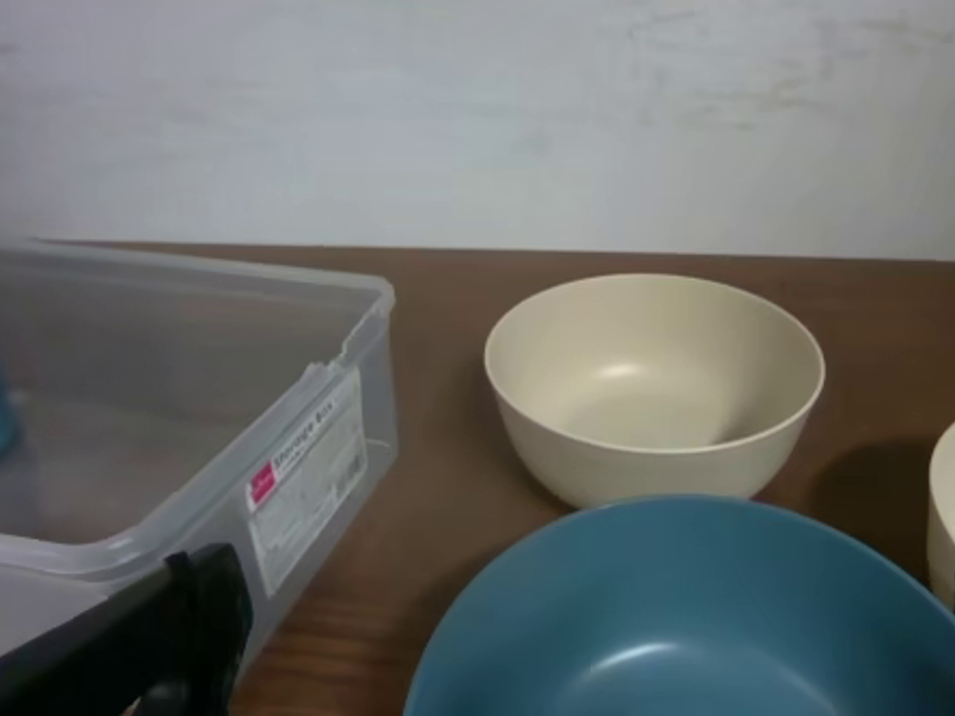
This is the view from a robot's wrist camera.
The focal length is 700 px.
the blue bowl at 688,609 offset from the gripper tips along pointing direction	124 mm.
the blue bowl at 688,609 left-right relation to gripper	Right.
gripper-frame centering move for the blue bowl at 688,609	39 mm right and 136 mm down.
